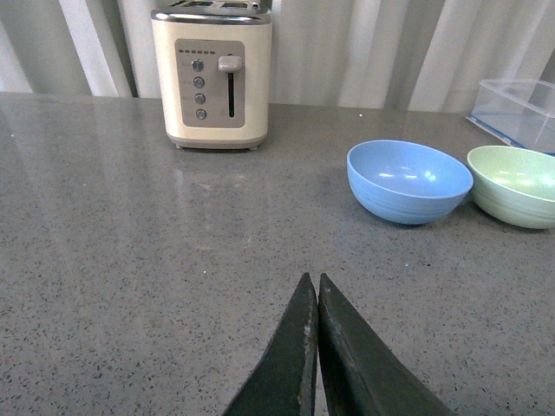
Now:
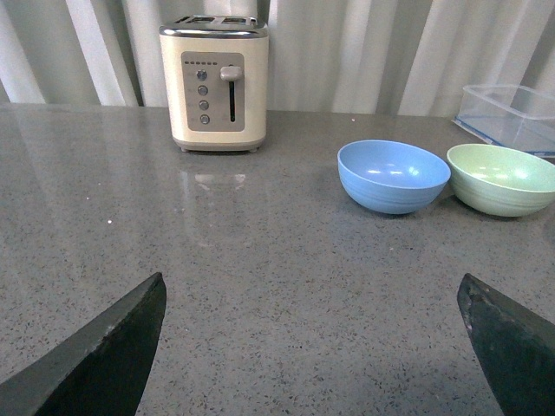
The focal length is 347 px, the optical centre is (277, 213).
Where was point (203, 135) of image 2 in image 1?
[199, 131]
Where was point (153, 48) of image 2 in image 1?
[146, 33]
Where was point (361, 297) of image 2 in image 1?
[374, 325]
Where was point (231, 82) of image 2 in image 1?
[230, 74]
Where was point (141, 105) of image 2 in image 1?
[135, 96]
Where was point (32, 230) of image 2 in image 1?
[5, 238]
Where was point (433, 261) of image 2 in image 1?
[453, 280]
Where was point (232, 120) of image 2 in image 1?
[231, 116]
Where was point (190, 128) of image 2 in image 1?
[185, 124]
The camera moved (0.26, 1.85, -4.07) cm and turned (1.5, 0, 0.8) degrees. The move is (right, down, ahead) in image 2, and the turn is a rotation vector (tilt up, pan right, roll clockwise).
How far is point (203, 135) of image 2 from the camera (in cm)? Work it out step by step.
Match in image 1: (199, 131)
Lens distortion: small
With the camera's turn undone = (199, 131) rotated by (-1.5, 0, -0.8) degrees = (198, 142)
Shift in y = 142 - 135 = 7 px, too small to triangulate
Estimated depth ≈ 52.5 cm
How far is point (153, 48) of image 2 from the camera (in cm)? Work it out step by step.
Match in image 1: (146, 33)
Lens distortion: small
With the camera's turn undone = (146, 33) rotated by (-1.5, 0, -0.8) degrees = (145, 46)
Shift in x = 145 - 153 = -8 px, too small to triangulate
Estimated depth ≈ 69.3 cm
